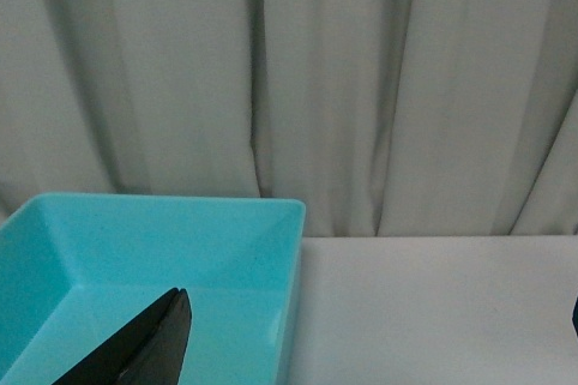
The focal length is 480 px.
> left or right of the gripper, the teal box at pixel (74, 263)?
left
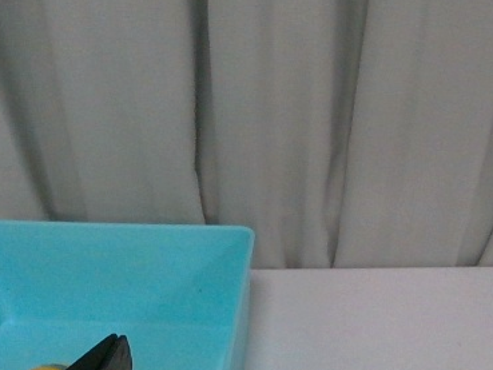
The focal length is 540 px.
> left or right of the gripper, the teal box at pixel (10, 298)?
left
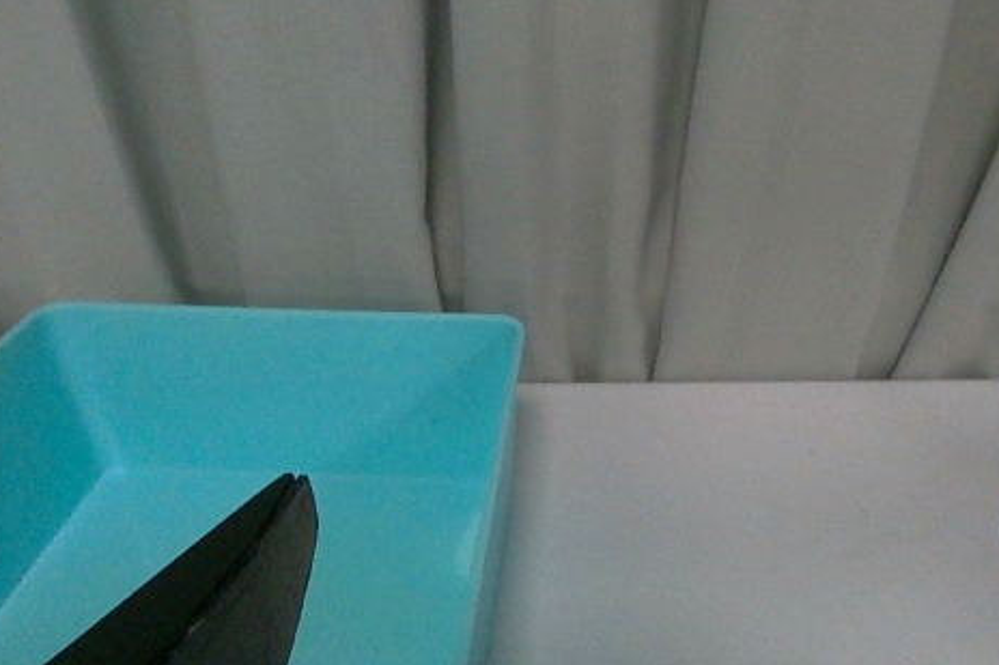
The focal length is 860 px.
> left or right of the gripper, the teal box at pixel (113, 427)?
left
